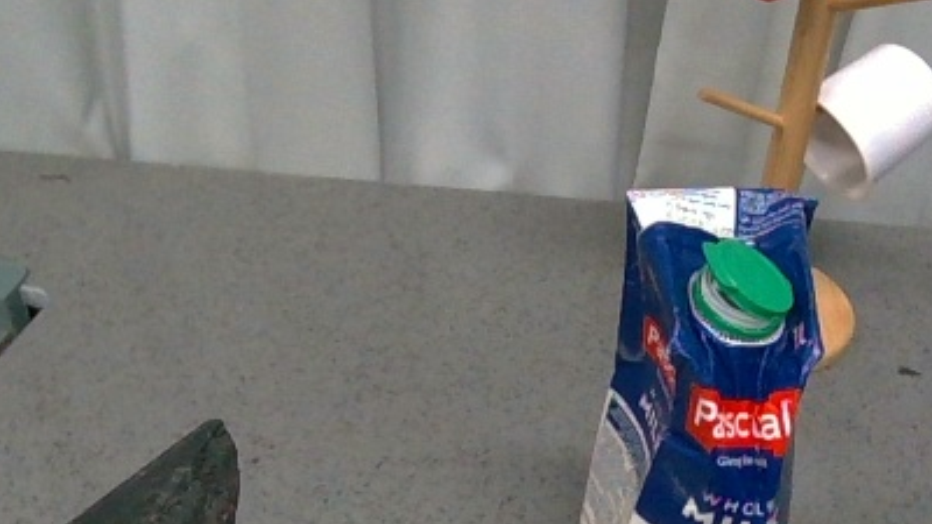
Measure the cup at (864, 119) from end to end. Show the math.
Actual size ~ 8.8 cm
Edges: (810, 169), (925, 64)
Size in pixels = sqrt((925 - 810)**2 + (169 - 64)**2) = 156 px
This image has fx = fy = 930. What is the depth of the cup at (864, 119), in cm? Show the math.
Distance from the camera = focal length * actual size / size in pixels = 930 * 8.8 / 156 = 52.5 cm
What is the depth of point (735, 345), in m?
0.284
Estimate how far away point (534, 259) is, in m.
0.650
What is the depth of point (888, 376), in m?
0.565
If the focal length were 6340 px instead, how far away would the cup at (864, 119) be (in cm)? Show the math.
Distance from the camera = focal length * actual size / size in pixels = 6340 * 8.8 / 156 = 357.6 cm
